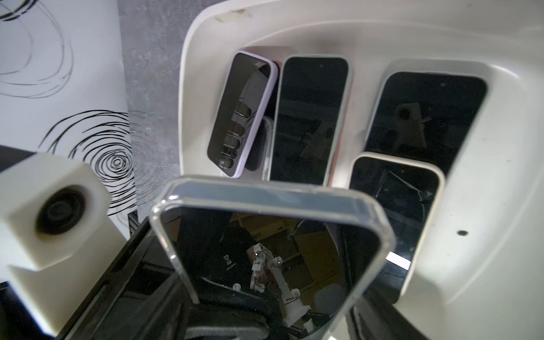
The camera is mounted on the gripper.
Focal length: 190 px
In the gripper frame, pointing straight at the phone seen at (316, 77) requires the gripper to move up.
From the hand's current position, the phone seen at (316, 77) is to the right.
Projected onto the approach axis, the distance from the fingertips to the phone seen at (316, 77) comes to 0.152 metres.
